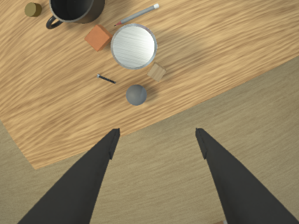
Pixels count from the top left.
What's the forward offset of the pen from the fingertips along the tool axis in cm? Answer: 23.6
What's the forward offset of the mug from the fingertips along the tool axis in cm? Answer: 23.6
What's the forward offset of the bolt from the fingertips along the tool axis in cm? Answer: 23.8
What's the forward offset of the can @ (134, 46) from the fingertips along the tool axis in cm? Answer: 12.3
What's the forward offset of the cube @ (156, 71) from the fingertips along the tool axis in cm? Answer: 22.0
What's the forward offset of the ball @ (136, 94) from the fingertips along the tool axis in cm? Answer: 20.5
